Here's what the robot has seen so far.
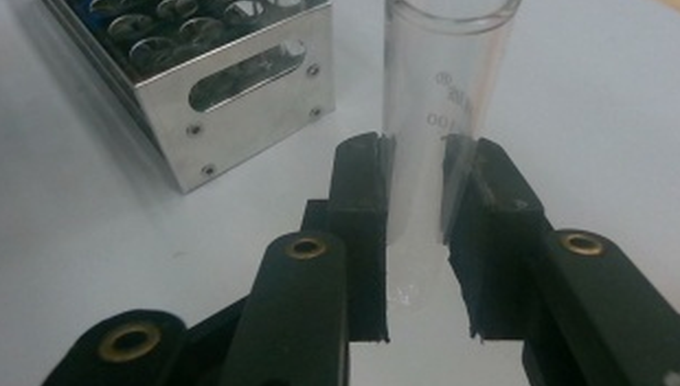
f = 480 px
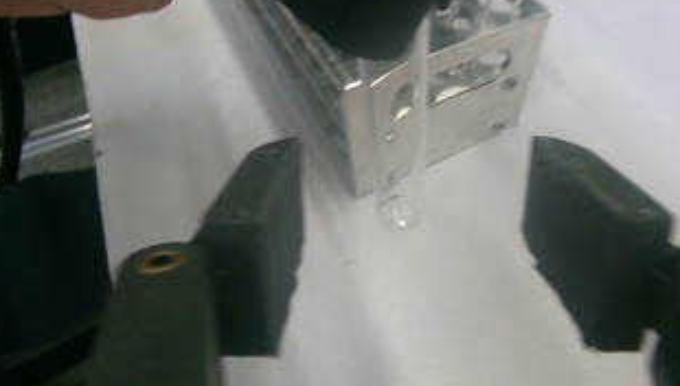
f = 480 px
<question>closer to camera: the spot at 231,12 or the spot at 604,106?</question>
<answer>spot at 604,106</answer>
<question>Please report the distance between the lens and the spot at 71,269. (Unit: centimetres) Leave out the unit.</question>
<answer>28.5</answer>
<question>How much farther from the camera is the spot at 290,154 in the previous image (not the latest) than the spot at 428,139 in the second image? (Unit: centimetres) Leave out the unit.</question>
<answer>4.2</answer>
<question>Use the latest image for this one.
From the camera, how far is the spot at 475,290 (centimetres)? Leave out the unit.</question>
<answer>20.9</answer>
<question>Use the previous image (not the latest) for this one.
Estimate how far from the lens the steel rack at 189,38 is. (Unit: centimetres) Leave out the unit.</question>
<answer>21.9</answer>
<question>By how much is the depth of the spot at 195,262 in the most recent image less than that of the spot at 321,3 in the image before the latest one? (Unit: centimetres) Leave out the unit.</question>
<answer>16.1</answer>
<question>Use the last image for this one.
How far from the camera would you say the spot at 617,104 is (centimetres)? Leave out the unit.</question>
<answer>26.0</answer>
